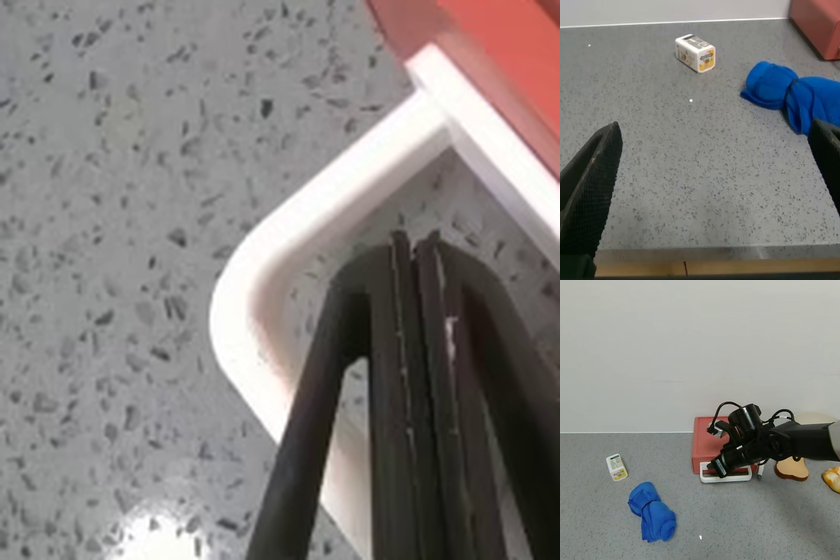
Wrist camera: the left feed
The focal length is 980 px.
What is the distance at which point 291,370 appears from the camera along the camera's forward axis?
0.473ft

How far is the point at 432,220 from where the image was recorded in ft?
0.608

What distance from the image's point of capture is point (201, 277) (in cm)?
19.6

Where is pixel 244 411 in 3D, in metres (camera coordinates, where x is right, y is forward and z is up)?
(-0.007, 0.190, -0.026)

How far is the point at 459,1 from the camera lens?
0.107 m

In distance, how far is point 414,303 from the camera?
0.108m

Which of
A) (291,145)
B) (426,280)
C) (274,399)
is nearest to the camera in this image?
(426,280)

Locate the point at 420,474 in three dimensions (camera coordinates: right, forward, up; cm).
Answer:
(1.3, 8.5, -1.7)

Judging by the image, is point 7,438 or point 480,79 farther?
point 7,438

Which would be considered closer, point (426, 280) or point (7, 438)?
point (426, 280)

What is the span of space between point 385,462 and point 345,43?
12.4cm

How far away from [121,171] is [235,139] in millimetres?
25

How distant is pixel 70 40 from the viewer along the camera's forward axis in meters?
0.211

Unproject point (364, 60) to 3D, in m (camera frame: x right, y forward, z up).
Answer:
(0.017, 0.193, 0.043)

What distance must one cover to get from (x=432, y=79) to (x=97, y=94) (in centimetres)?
9.8

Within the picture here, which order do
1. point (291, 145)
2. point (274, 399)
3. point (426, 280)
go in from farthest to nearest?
point (291, 145) > point (274, 399) > point (426, 280)

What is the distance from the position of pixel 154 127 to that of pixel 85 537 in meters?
0.084

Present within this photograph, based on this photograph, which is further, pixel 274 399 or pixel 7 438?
pixel 7 438

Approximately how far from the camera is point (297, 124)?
0.195 m

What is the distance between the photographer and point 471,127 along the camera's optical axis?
0.418 ft

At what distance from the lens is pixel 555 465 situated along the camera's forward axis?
0.088m

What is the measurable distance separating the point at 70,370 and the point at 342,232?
7.8 cm

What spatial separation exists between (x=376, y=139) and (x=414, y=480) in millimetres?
70
